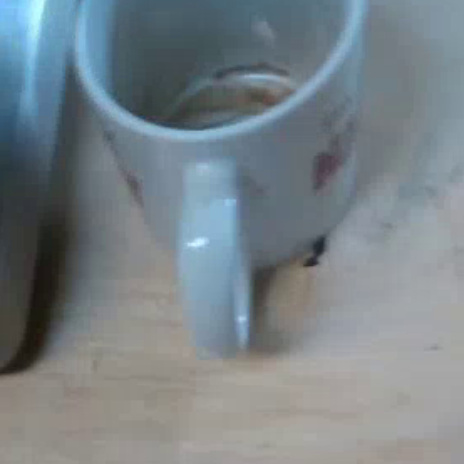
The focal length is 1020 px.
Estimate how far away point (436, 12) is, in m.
0.381
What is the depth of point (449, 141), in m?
0.364
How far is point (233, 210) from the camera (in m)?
0.288
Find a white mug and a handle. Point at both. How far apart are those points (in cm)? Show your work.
White mug: at (240, 193), depth ~ 29.3 cm
Handle: at (211, 252), depth ~ 28.6 cm
Gap in the image plane ~ 2.0 cm
Depth gap = 29.3 - 28.6 = 0.7 cm
Total distance = sqrt(gap in the image plane**2 + depth gap**2) = sqrt(2.0**2 + 0.7**2) = 2.1 cm
